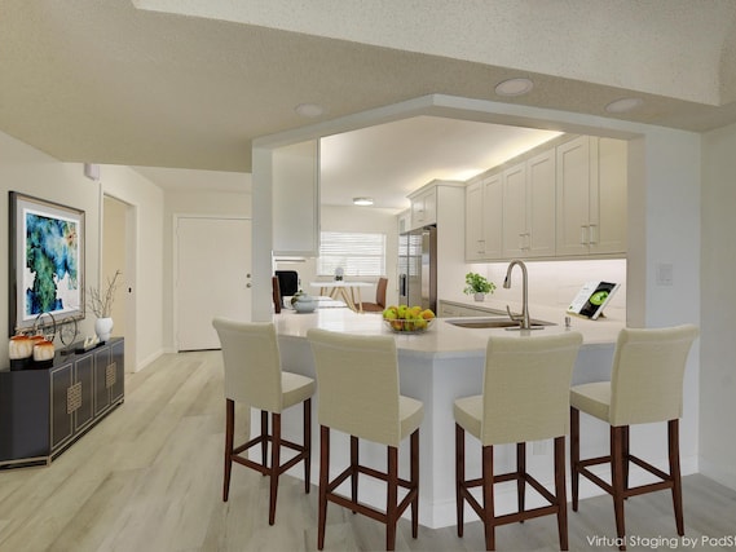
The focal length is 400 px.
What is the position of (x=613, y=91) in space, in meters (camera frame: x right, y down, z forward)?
(1.16, -0.87, 1.85)

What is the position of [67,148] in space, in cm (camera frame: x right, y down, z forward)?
(-216, -92, 297)

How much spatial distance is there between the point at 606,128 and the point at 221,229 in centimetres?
513

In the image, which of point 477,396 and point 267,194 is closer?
point 477,396

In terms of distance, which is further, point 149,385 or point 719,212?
point 149,385

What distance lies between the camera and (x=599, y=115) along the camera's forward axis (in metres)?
2.20

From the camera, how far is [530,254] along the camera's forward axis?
365cm

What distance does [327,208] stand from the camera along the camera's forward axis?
7209 millimetres

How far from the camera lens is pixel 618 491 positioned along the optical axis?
179 centimetres

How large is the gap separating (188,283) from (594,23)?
562cm

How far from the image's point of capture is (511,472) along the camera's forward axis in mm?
2041

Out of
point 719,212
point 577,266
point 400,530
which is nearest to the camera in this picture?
point 400,530

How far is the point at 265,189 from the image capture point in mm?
2667

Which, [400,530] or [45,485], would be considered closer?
[400,530]

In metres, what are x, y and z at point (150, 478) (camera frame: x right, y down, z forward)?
(-1.32, 1.24, 2.49)

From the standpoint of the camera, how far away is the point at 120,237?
5075 mm

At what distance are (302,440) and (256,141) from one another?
192 centimetres

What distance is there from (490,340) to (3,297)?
308 centimetres

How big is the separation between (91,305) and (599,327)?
427 centimetres

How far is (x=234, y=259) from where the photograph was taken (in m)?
6.03

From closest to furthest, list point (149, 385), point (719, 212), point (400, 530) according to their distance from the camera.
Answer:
point (400, 530) → point (719, 212) → point (149, 385)

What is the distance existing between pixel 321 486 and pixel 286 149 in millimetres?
2128

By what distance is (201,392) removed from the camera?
4.15 metres
